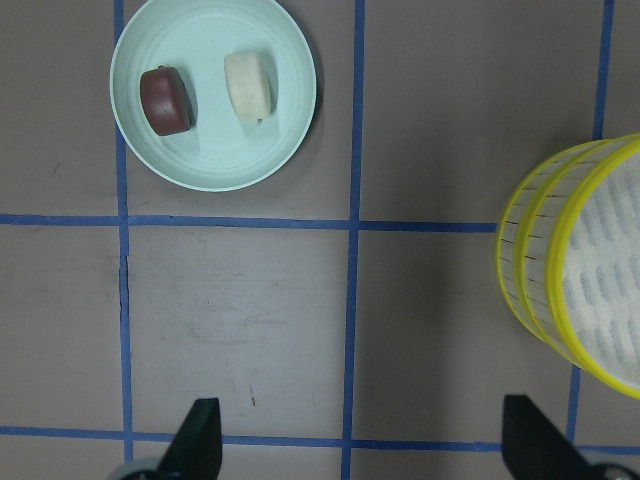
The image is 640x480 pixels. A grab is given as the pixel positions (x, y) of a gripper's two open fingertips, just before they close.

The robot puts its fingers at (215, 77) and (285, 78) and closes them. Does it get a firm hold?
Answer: Yes

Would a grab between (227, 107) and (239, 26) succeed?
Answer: No

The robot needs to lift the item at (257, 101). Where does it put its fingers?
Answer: [[221, 92], [280, 86]]

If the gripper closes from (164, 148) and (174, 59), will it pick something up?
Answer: Yes

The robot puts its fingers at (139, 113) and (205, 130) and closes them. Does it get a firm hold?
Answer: Yes

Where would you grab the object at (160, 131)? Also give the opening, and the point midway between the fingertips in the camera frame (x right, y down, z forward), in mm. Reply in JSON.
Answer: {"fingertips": [[131, 91], [211, 117]], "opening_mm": 84, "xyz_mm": [-152, -134, 460]}

